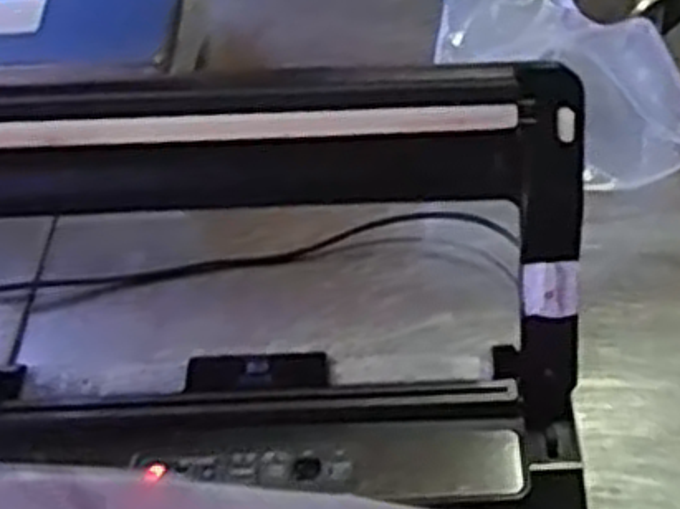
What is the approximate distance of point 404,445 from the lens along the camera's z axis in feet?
2.015

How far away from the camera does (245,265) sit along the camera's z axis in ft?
2.891

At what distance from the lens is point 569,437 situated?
0.647 metres

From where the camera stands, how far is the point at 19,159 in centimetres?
61.1

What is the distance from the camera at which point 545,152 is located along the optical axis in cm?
59.0

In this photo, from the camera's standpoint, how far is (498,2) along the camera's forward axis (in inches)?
43.13

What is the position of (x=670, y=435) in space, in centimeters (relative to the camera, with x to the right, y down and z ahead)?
(21.8, 11.9, 69.8)

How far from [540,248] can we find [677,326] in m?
0.222

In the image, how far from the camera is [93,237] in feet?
3.017

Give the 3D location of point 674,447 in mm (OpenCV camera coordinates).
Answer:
(218, 126, 690)

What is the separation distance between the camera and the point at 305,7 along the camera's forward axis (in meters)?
1.136

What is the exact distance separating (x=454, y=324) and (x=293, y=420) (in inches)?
7.38

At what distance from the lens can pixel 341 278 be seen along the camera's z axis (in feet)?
2.801

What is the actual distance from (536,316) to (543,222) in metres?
0.062

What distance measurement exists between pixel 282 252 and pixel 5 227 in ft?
0.711

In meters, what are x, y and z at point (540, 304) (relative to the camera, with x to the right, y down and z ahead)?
(0.118, 0.030, 0.631)
